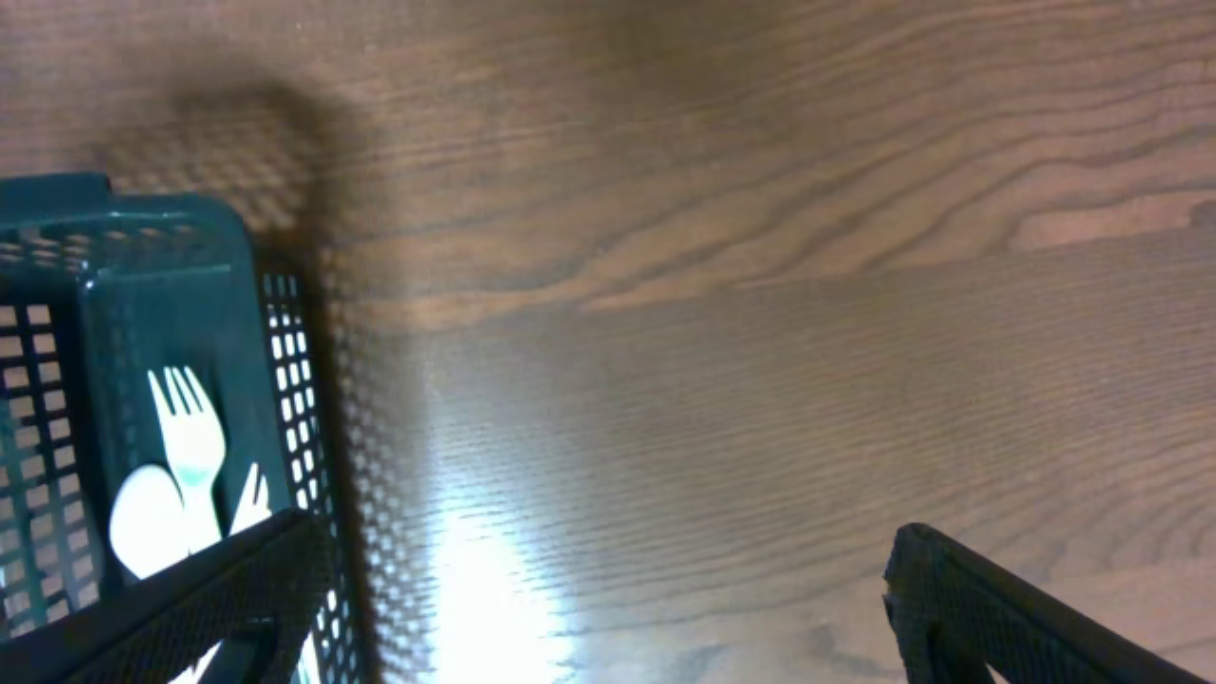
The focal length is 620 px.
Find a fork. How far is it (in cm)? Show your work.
Position in the image: (192, 434)
Edge pixels: (168, 462), (225, 449)
Apparent span = √((225 − 168)² + (462 − 449)²) = 58 px
Real span ≈ 2.6 cm
Distance from the camera = focal length × real span ÷ apparent span = 620 × 2.6 ÷ 58 = 27.8 cm
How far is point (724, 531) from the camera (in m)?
0.312
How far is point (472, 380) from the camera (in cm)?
29.8
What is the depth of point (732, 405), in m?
0.308
